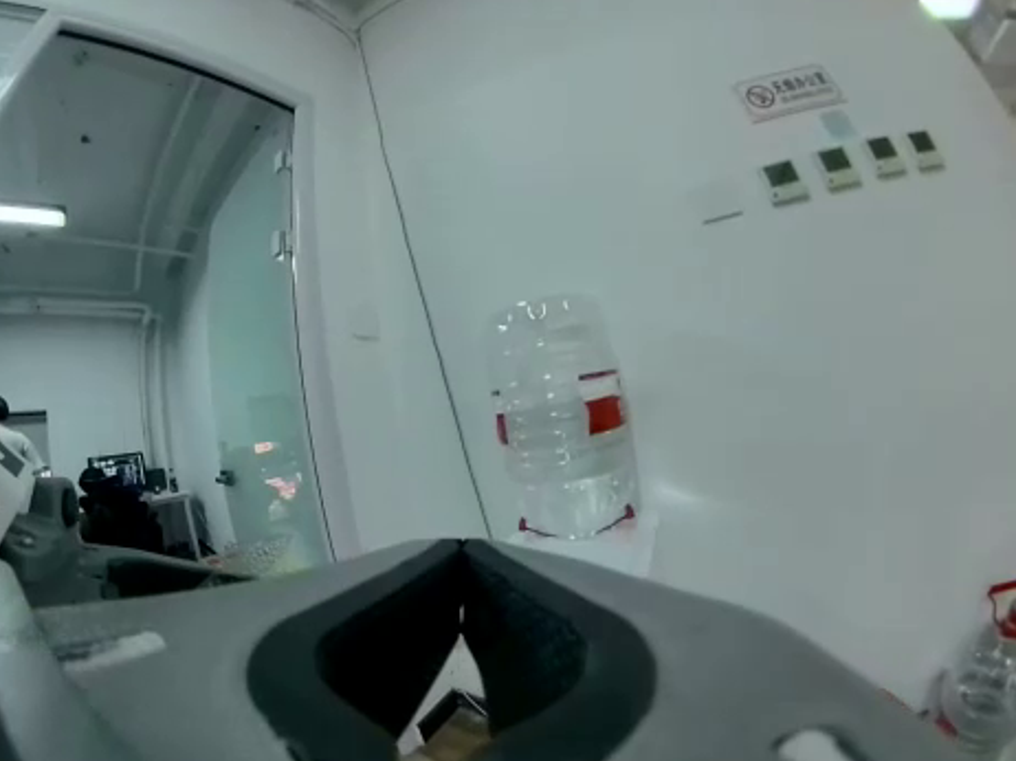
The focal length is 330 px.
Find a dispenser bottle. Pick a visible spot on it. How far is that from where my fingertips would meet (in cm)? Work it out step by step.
Where the fingertips would meet: pixel (444, 526), depth ≈ 10.7 cm
Dispenser bottle: pixel (566, 414), depth ≈ 53.7 cm
Ahead = object depth − fingertip depth = 53.7 − 10.7 = 43.0 cm
Right of the fingertips ≈ 17.6 cm
Down from the fingertips ≈ 2.0 cm
Distance = √(ahead² + right² + down²) = √(43.0² + 17.6² + 2.0²) = 46.5 cm
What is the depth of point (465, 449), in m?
0.927
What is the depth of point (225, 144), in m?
1.950
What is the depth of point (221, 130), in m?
1.840
